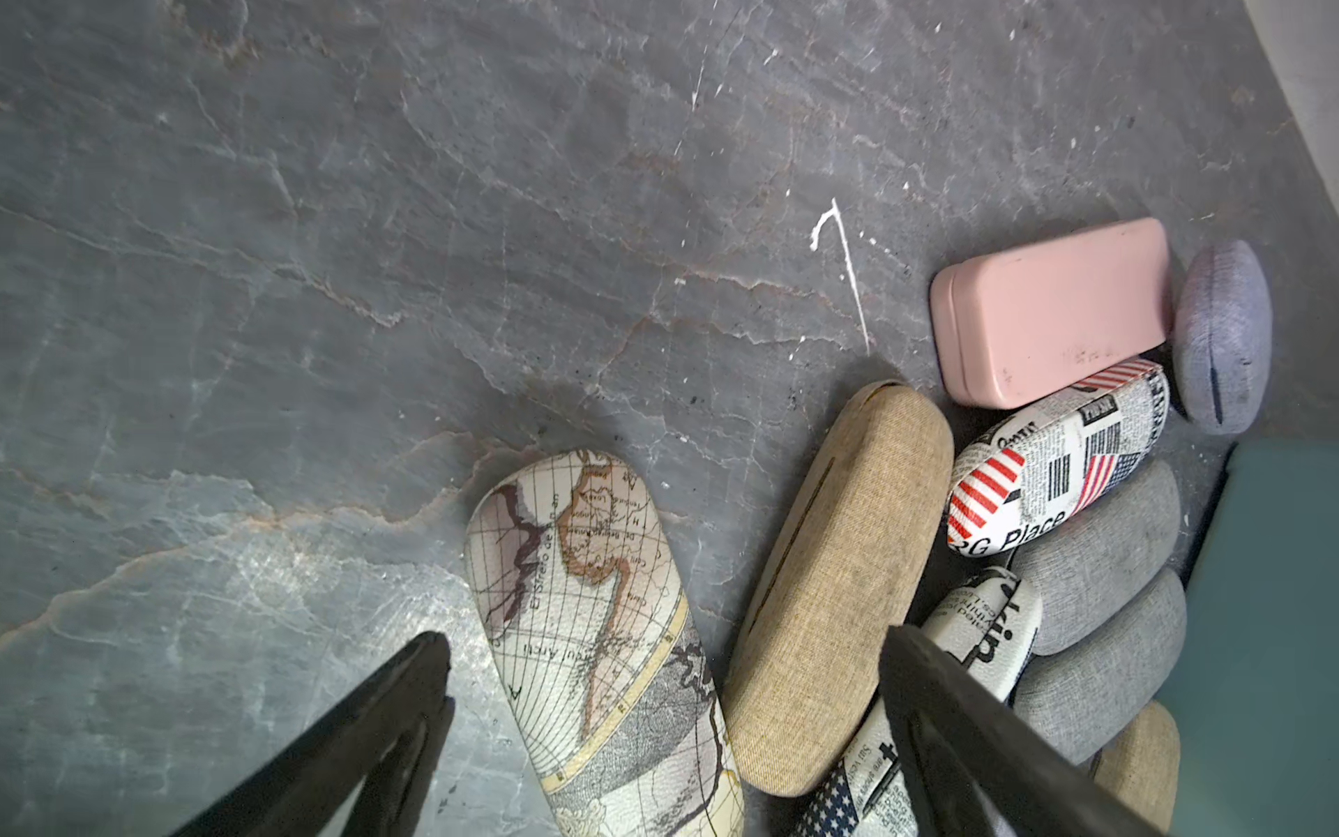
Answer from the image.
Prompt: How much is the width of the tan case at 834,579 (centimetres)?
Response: 5.7

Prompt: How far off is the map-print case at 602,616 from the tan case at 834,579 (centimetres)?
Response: 9.2

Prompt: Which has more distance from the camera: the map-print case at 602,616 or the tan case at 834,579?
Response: tan case

